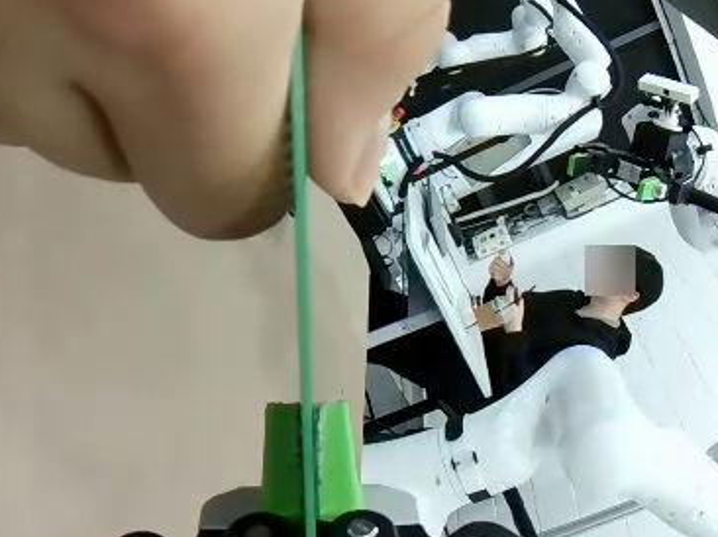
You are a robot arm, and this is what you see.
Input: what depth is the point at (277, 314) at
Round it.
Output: approx. 23 inches
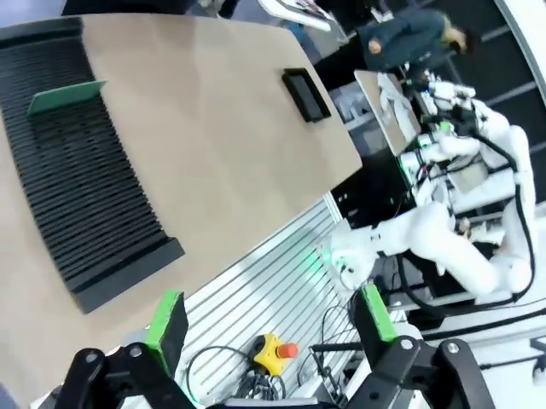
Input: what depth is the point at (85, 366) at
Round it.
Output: approx. 3 inches
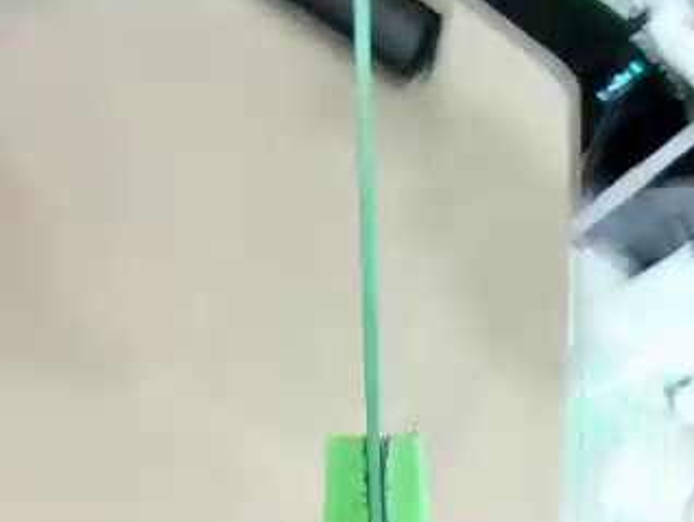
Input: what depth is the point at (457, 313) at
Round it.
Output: approx. 23 inches
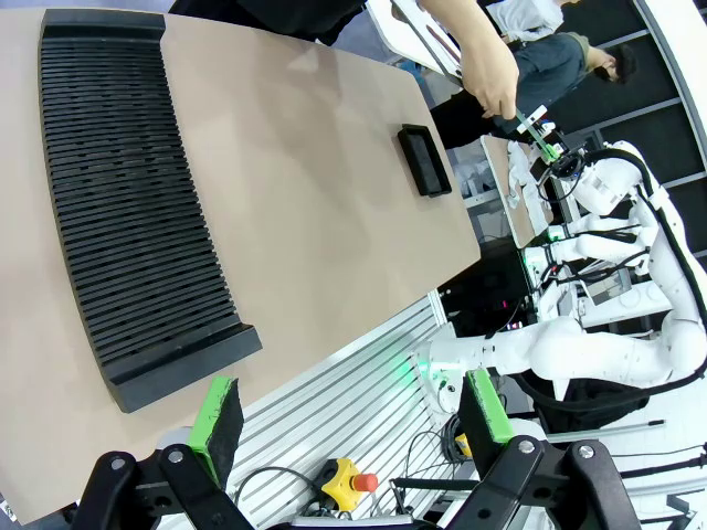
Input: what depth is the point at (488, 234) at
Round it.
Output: approx. 112 inches
